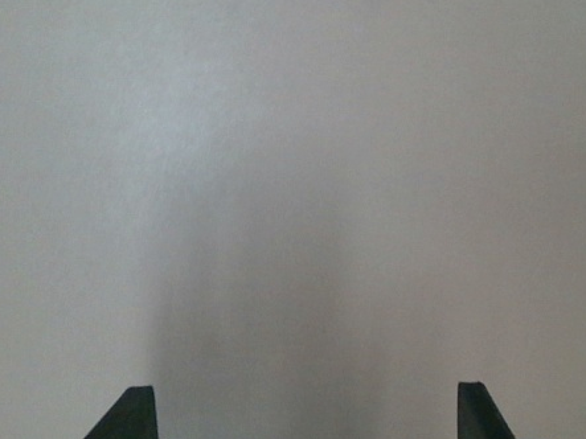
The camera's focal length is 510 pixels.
(1) Say how far the spot at (479,156) is from the spot at (296,72). (Unit: inches) A rough figure will do. Reply in plain English.
Solution: Approximately 7 inches.
(2) distance from the spot at (121,32) to the spot at (33,270)? (Unit: inches) A rough figure will do. Reply in plain English.
Solution: Looks like 7 inches.
(3) How far does the spot at (585,201) lie from the point of view of this shot? (Unit: inches) A rough figure will do. Reply in plain English.
Solution: Estimated at 18 inches.
(4) Given the spot at (525,345) and the spot at (33,270), return the one farther from the camera. Reply in plain English.
Solution: The spot at (525,345).
